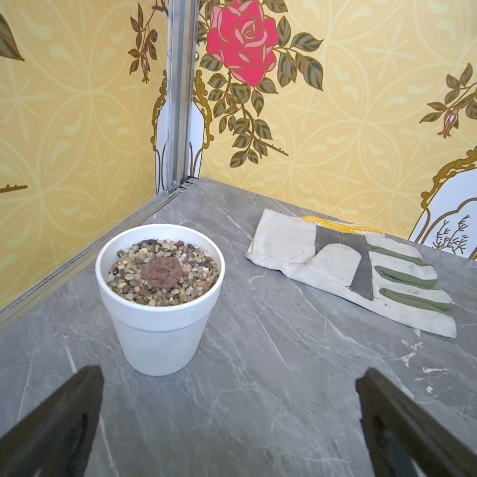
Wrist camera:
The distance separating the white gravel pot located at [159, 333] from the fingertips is 4 inches.
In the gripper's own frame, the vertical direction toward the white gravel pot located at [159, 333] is down.
